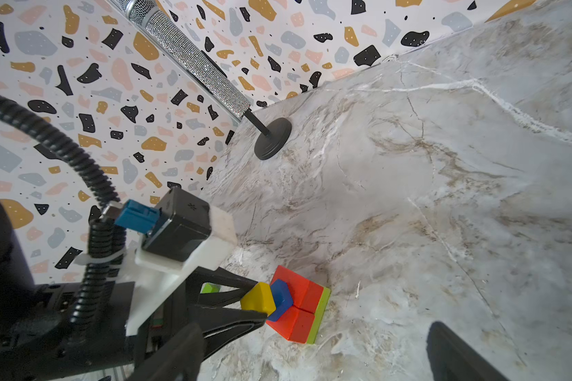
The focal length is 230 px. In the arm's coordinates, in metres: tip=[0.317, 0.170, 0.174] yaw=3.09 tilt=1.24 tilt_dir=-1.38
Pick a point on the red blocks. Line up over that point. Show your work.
Red blocks: pixel (304, 295)
Spot straight below the gripper: (422, 371)
Error right in the image ≈ -0.094 m
Error up in the image ≈ 0.067 m
Image right, in the arm's axes = (cos(yaw), sin(yaw)) = (cos(3.09), sin(3.09)) = (-0.999, 0.052)
Image up, in the arm's axes = (-sin(yaw), cos(yaw)) = (-0.052, -0.999)
Move = error right · image right + error up · image up = -0.094 · (-0.999, 0.052) + 0.067 · (-0.052, -0.999) = (0.090, -0.072) m
Goal = tip + move = (0.317, 0.170) + (0.090, -0.072) = (0.407, 0.098) m
Distance to move = √(0.090² + (-0.072)²) = 0.115 m
Lined up already (within 0.02 m)? 0.115 ≥ 0.02, so no
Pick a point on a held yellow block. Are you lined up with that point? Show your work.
Held yellow block: pixel (258, 298)
Spot straight below the gripper: (422, 371)
Error right in the image ≈ -0.121 m
Error up in the image ≈ 0.058 m
Image right, in the arm's axes = (cos(yaw), sin(yaw)) = (cos(3.09), sin(3.09)) = (-0.999, 0.052)
Image up, in the arm's axes = (-sin(yaw), cos(yaw)) = (-0.052, -0.999)
Move = error right · image right + error up · image up = -0.121 · (-0.999, 0.052) + 0.058 · (-0.052, -0.999) = (0.118, -0.064) m
Goal = tip + move = (0.317, 0.170) + (0.118, -0.064) = (0.435, 0.106) m
Distance to move = √(0.118² + (-0.064)²) = 0.134 m
Lined up (within 0.02 m)? 0.134 ≥ 0.02, so no
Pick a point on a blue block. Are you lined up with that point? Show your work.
Blue block: pixel (282, 301)
Spot straight below the gripper: (422, 371)
Error right in the image ≈ -0.111 m
Error up in the image ≈ 0.060 m
Image right, in the arm's axes = (cos(yaw), sin(yaw)) = (cos(3.09), sin(3.09)) = (-0.999, 0.052)
Image up, in the arm's axes = (-sin(yaw), cos(yaw)) = (-0.052, -0.999)
Move = error right · image right + error up · image up = -0.111 · (-0.999, 0.052) + 0.060 · (-0.052, -0.999) = (0.108, -0.066) m
Goal = tip + move = (0.317, 0.170) + (0.108, -0.066) = (0.425, 0.104) m
Distance to move = √(0.108² + (-0.066)²) = 0.127 m
Lined up (within 0.02 m)? 0.127 ≥ 0.02, so no
